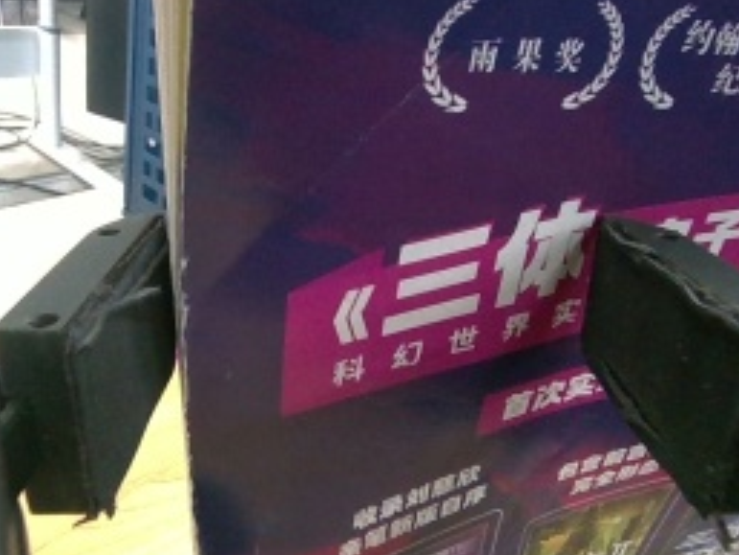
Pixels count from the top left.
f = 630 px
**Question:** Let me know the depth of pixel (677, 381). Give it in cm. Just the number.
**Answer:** 7.8

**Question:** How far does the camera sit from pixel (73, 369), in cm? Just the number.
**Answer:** 6.8

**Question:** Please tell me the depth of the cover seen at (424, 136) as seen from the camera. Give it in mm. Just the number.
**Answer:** 84

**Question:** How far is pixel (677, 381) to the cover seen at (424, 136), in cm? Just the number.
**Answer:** 4.4

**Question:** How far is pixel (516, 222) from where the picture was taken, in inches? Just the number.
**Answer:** 3.5

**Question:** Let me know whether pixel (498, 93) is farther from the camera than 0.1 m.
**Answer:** no

